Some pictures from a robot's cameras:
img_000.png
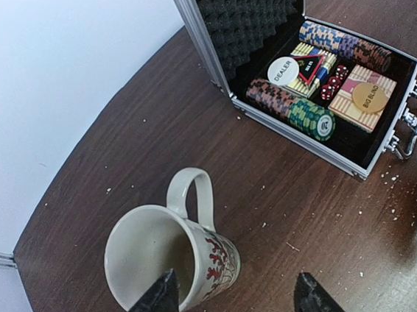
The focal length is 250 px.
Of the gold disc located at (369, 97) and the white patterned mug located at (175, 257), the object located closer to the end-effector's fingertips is the white patterned mug.
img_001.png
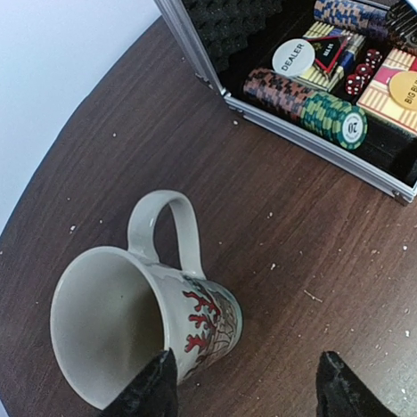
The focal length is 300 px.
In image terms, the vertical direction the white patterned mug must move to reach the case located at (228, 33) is up.
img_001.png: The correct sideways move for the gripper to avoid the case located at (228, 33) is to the right.
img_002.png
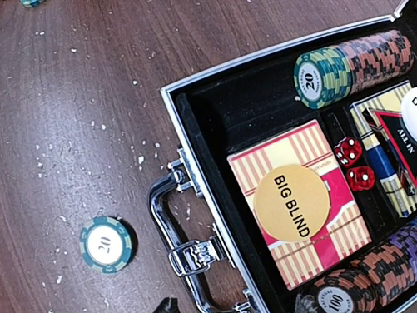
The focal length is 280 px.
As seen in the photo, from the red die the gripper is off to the left.
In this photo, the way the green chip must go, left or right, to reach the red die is right.
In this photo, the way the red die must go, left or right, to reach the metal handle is left.
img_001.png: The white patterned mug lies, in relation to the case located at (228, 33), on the left side of it in the image.
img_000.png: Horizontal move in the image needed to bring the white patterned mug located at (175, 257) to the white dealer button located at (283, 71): right.
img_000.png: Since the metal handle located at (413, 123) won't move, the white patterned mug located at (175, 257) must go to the right in the image to meet it.
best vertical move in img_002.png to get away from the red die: down
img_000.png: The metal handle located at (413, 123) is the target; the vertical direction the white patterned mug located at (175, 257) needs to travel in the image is up.
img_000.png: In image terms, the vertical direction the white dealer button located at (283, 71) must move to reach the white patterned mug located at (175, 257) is down.
